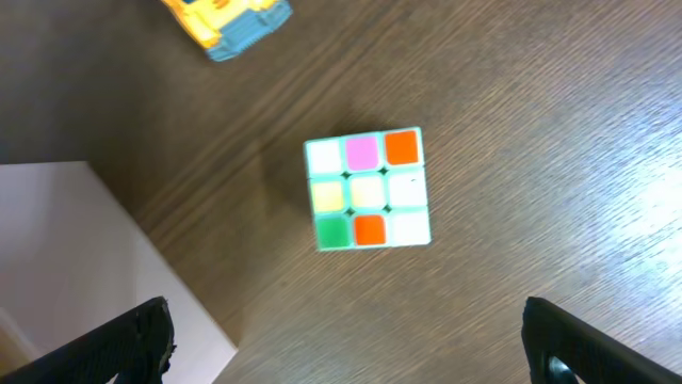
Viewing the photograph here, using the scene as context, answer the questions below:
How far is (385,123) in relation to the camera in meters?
0.217

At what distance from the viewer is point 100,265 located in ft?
0.699

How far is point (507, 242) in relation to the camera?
0.212 meters

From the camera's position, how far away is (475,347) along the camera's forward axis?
0.224 meters

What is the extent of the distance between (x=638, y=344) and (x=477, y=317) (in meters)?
0.093

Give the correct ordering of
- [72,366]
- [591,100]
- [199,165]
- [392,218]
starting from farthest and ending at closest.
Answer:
[199,165], [591,100], [392,218], [72,366]

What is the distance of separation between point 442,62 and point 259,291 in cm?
19.5

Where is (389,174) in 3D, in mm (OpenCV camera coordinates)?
(24, -8, 164)

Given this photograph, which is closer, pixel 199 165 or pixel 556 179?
pixel 556 179

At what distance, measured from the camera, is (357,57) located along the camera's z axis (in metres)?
0.215

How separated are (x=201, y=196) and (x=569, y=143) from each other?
23.9 centimetres

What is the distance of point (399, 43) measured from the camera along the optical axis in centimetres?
20.9

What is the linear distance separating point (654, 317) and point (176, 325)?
29.6 centimetres

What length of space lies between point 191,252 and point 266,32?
6.36 inches

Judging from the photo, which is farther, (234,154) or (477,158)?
(234,154)

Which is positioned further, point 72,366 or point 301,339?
point 301,339

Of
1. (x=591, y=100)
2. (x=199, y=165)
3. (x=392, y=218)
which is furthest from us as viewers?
(x=199, y=165)

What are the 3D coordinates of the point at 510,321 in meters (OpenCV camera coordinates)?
(0.110, 0.083, 0.218)

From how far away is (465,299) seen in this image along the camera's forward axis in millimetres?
221

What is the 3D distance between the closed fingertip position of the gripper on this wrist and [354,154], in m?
0.088

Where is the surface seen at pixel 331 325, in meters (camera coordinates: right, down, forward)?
(-0.004, 0.094, 0.241)

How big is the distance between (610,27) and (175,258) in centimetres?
31.3

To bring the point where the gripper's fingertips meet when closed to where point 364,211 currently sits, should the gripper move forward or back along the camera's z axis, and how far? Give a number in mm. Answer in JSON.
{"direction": "forward", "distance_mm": 73}

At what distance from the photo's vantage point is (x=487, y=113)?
0.673ft

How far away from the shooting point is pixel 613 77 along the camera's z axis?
19.1 centimetres

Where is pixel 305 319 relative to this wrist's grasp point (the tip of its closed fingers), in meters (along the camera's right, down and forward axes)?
(-0.023, 0.056, 0.149)

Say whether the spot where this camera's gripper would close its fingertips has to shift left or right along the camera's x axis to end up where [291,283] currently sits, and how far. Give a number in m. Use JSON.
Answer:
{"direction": "left", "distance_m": 0.032}
